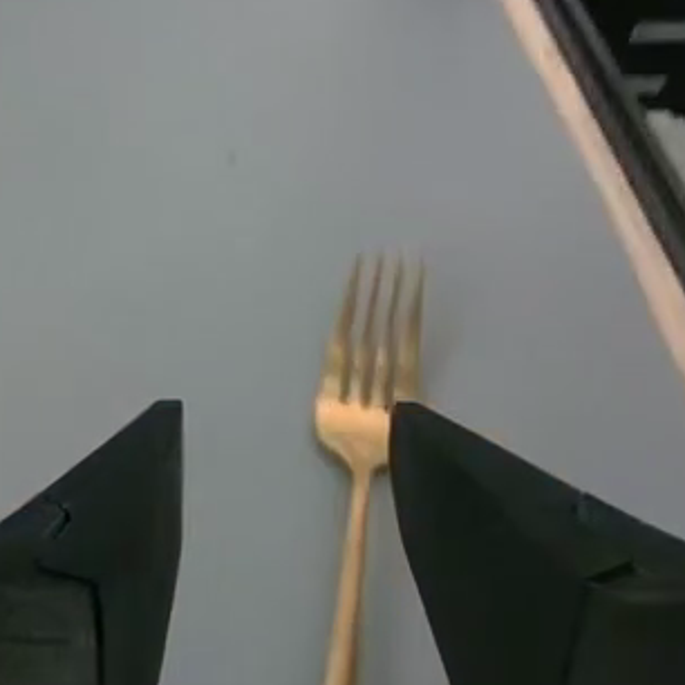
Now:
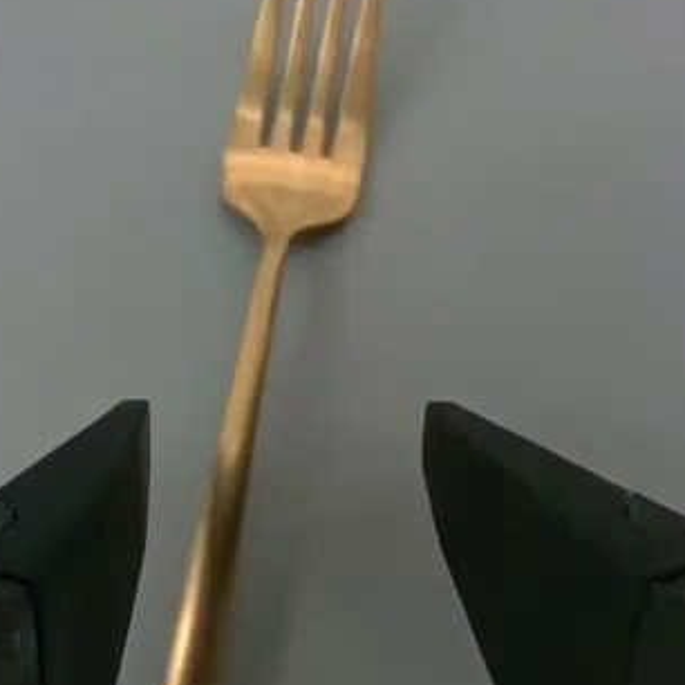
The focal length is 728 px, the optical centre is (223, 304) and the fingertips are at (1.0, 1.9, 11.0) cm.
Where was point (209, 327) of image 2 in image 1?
[314, 544]
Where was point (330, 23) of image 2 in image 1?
[384, 324]
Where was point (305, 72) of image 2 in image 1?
[369, 357]
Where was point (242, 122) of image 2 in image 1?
[327, 390]
